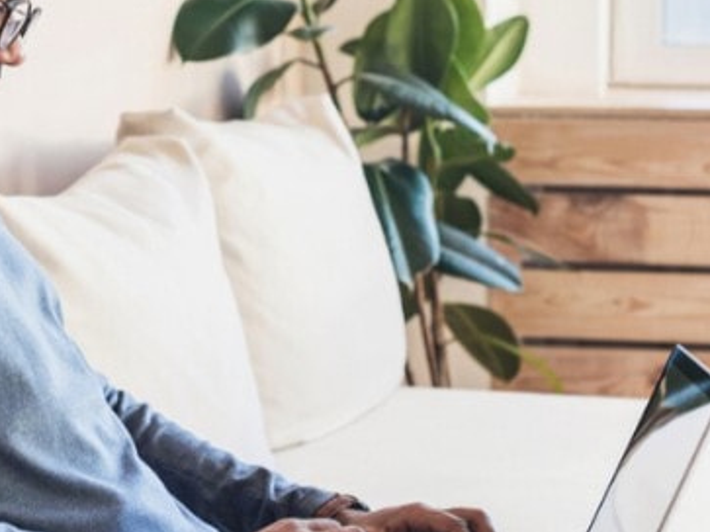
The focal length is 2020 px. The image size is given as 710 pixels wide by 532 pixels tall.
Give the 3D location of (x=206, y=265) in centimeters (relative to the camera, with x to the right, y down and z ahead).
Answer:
(-16, 0, 224)

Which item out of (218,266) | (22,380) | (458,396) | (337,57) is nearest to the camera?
(22,380)

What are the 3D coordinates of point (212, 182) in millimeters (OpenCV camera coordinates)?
(-173, -101, 2440)

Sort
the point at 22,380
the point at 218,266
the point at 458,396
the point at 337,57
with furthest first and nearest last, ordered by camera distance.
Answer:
the point at 337,57 > the point at 458,396 > the point at 218,266 > the point at 22,380

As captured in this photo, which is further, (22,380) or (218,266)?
(218,266)

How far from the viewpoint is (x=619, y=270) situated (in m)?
3.27

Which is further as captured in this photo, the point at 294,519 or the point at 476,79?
the point at 476,79

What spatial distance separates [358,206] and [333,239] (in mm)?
130

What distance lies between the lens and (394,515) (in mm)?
1749

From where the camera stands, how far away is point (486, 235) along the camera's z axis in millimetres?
3237

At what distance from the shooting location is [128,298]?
2.03 meters

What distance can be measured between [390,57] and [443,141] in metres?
0.23

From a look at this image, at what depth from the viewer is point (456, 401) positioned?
9.07 ft

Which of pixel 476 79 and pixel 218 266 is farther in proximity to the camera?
pixel 476 79

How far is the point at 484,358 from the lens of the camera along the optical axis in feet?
10.4

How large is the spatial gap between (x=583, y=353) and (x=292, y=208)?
910 millimetres

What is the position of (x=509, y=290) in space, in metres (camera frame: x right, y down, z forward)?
(0.24, 0.04, 3.10)

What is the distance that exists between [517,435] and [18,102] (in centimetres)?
76

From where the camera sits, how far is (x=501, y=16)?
342cm

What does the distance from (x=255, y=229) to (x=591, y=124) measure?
93 centimetres

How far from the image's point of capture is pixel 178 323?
210 cm

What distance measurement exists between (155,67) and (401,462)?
68 cm

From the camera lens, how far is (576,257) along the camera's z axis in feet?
10.7
